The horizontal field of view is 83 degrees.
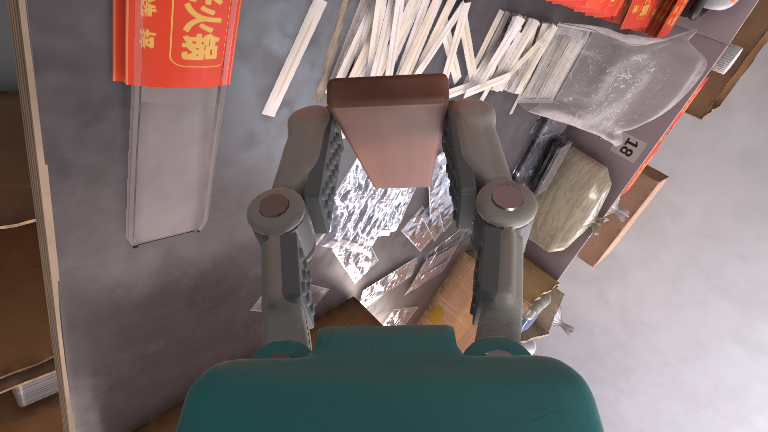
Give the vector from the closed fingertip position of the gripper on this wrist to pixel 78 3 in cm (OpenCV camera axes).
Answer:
(-14.4, -8.1, 8.5)

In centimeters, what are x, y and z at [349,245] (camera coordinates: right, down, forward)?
(-4.0, 3.4, 50.8)

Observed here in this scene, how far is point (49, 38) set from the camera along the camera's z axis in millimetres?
204

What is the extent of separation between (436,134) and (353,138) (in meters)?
0.025

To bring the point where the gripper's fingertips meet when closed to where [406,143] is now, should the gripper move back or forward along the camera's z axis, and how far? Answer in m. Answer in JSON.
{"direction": "forward", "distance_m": 0.021}

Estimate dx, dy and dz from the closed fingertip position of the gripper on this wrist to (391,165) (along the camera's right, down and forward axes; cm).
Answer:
(0.1, -0.2, 5.4)

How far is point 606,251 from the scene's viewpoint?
1.284 meters

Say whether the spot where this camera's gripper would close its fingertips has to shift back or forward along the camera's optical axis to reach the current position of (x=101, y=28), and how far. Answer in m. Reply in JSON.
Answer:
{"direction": "forward", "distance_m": 0.097}

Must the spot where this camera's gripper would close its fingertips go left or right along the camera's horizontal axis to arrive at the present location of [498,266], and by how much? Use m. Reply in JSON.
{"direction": "right", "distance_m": 0.020}

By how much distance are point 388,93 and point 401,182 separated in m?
0.107

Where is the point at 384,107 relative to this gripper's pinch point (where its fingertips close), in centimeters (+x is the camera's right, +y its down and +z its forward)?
(-0.2, -0.8, -1.2)

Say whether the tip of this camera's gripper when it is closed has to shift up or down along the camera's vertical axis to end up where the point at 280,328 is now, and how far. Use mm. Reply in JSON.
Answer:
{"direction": "down", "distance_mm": 39}

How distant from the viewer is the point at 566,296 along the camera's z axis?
243.8cm

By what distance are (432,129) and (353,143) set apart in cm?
2.7

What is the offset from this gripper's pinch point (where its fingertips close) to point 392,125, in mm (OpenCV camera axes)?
(0, -7, 2)

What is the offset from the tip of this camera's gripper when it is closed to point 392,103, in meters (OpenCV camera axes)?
(0.000, -0.009, -0.013)

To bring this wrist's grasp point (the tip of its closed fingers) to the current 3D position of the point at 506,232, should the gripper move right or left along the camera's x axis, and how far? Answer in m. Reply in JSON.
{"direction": "right", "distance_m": 0.023}

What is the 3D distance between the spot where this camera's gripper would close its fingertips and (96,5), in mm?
185

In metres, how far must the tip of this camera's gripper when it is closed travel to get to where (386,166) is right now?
0.055

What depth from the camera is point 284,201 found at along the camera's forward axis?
0.097 metres
